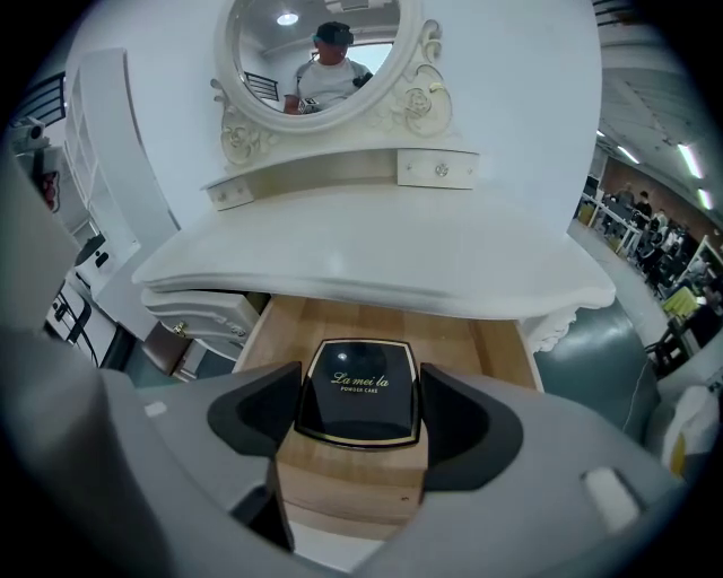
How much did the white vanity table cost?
The photo doesn't show what the vanity table cost, so I can't tell.
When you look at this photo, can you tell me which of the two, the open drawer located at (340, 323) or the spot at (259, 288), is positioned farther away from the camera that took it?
the open drawer located at (340, 323)
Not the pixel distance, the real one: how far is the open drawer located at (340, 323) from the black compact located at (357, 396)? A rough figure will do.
200 millimetres
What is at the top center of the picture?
It is a round mirror in an ornate white frame, reflecting a person.
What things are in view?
In view are a white vanity table with a mirror and drawers, a black powder case, gray and black gripper jaws, a white shelf unit, and people at desks in the background.
